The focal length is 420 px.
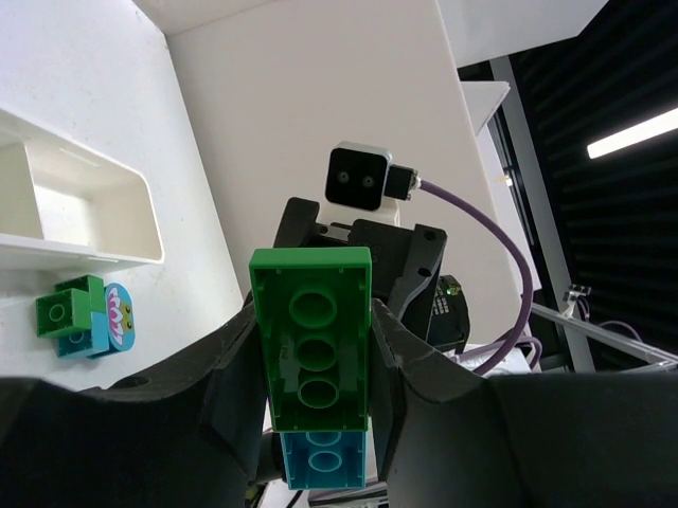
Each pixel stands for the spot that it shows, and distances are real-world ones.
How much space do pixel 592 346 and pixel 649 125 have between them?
7.347ft

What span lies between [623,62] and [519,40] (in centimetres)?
194.7

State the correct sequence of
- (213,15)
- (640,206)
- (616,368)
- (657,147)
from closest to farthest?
(213,15)
(657,147)
(640,206)
(616,368)

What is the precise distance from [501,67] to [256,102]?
3.814 meters

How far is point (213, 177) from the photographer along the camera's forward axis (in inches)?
33.82

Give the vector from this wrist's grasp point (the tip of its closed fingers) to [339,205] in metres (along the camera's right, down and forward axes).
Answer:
(0.005, -0.055, 0.145)

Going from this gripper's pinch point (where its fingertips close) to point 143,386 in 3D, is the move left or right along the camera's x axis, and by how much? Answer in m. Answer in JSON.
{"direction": "left", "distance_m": 0.028}

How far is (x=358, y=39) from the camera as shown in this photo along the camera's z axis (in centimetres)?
83.6

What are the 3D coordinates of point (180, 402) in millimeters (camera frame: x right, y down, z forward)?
(-23, 21, 60)

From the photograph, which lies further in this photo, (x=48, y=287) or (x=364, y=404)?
(x=48, y=287)

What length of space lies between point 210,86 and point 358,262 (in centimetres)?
87.3

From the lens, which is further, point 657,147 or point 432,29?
point 657,147

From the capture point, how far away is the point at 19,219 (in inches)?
11.51

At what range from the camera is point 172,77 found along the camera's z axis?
30.90 inches

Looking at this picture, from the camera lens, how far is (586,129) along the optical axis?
10.741ft

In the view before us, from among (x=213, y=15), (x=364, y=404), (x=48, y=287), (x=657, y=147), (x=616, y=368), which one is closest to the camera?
(x=364, y=404)

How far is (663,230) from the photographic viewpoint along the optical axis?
9.405 feet

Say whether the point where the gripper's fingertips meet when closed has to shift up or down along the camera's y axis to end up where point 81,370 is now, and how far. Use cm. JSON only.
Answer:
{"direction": "down", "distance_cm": 7.7}

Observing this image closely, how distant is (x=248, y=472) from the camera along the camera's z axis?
0.104m

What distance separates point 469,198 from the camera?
843 millimetres

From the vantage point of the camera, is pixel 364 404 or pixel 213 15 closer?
pixel 364 404

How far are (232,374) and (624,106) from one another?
11.648 feet

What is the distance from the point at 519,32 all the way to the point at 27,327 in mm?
1535

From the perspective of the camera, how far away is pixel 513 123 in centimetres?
391.5

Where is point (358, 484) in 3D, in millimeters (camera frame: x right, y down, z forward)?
(7, 85, 156)

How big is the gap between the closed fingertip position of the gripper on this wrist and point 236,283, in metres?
0.694

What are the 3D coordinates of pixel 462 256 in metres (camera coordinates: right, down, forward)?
(0.249, -0.007, 0.851)
